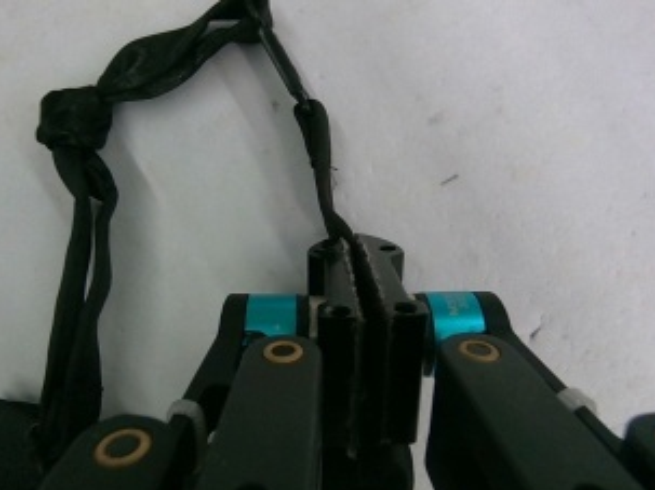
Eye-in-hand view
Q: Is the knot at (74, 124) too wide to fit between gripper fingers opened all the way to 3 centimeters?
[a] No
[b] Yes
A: a
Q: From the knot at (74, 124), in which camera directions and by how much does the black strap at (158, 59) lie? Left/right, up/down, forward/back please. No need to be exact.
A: Right by 2 centimeters, up by 2 centimeters, forward by 0 centimeters
